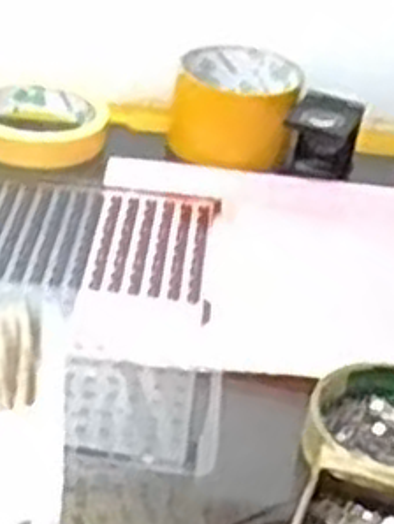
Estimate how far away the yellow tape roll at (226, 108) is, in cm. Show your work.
Edge pixels: (172, 94), (301, 94)
Real size: about 8.4 cm
Apparent size = 301 - 172 = 129 px
Focal length: about 1120 px
Depth = focal length * real size / apparent size = 1120 * 8.4 / 129 = 72.9 cm
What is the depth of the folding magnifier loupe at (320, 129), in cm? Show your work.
Edge pixels: (329, 92), (309, 178)
Real size: about 5.5 cm
Apparent size = sqrt((329 - 309)^2 + (178 - 92)^2) = 88 px
Depth = focal length * real size / apparent size = 1120 * 5.5 / 88 = 70.0 cm
